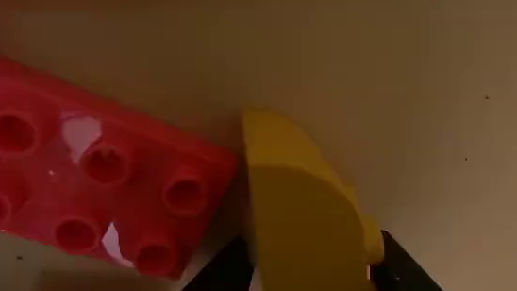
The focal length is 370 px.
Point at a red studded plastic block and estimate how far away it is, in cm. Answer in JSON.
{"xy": [103, 181], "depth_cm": 7.4}
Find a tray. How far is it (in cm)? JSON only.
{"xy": [431, 49], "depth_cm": 9.1}
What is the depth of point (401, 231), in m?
0.10
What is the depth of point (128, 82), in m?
0.08
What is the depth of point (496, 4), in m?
0.09
